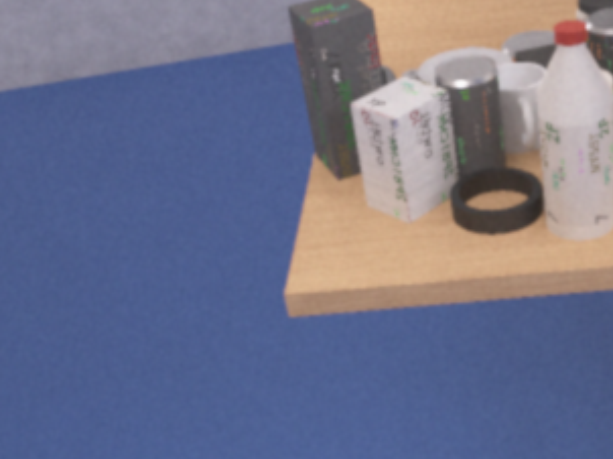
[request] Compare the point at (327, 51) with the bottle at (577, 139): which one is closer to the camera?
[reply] the bottle at (577, 139)
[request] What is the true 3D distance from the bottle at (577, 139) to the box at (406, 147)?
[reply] 17.8 cm
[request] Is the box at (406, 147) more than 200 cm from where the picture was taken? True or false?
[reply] false
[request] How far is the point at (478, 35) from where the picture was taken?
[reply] 155.0 cm
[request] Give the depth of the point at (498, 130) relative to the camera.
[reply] 118.1 cm
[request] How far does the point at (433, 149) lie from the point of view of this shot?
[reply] 115.0 cm
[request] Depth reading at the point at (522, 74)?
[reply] 127.1 cm
